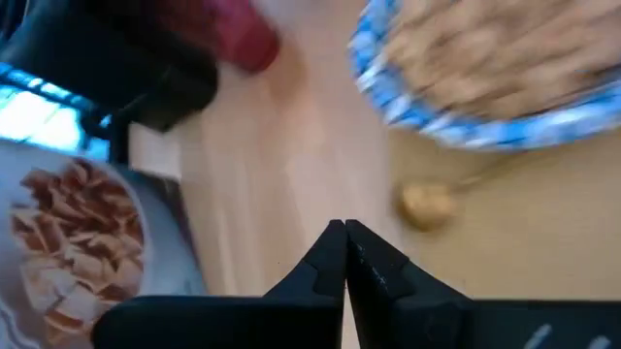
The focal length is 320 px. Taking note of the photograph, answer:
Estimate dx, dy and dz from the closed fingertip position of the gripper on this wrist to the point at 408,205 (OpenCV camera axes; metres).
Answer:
(0.057, 0.000, 0.112)

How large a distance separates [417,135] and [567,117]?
95mm

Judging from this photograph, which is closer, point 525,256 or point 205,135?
point 525,256

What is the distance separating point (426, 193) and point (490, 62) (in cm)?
8.9

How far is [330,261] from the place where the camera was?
2.87 inches

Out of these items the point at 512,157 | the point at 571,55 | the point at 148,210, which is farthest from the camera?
the point at 148,210

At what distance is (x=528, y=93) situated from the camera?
17.1cm

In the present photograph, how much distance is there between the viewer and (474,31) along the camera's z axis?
17.7cm

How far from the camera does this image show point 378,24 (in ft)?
0.723

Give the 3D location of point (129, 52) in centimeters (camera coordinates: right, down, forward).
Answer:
(-17.1, -11.6, 28.9)

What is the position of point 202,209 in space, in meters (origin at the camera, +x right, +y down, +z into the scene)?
(-0.118, 0.034, 0.334)

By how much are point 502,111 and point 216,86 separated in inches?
11.85

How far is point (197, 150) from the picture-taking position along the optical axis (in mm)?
361

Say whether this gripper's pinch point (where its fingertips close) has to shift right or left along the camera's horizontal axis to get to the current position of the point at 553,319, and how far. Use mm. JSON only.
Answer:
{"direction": "right", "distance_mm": 17}

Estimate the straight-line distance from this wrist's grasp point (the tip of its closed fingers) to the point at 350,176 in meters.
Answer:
0.146

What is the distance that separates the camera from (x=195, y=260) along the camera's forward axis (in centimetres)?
30.2

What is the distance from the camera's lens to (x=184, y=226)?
31.8 cm

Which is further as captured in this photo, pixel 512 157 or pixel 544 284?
pixel 512 157

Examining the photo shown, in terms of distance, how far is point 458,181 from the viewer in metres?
0.207

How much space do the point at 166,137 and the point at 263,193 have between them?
0.611 feet

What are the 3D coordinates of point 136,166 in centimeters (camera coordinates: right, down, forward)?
(-23.7, -1.5, 41.8)

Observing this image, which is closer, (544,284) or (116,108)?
(544,284)

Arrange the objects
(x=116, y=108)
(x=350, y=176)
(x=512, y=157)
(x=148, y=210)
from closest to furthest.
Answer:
(x=512, y=157) → (x=350, y=176) → (x=148, y=210) → (x=116, y=108)

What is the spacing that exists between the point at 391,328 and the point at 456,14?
187mm

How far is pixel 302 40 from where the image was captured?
0.320 meters

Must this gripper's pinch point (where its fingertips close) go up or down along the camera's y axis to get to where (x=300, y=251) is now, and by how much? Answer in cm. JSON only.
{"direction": "down", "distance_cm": 4.2}

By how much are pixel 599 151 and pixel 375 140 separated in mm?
135
